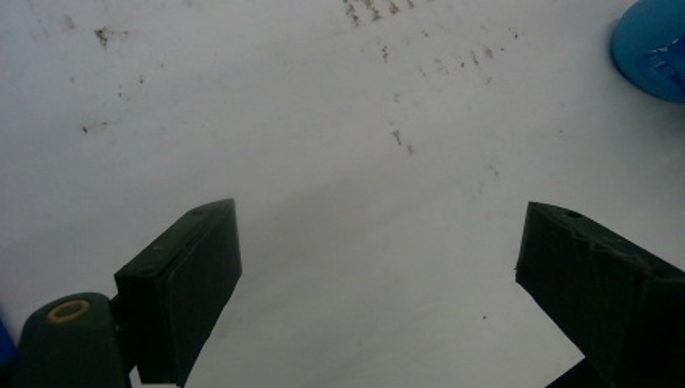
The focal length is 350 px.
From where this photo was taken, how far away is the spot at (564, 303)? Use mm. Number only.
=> 79
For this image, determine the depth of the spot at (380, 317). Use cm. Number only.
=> 17.5
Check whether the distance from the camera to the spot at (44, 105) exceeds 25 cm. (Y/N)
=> N
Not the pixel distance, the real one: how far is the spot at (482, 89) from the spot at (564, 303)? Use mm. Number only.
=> 147
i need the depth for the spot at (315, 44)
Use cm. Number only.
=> 17.6
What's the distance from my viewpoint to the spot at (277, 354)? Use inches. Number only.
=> 6.4
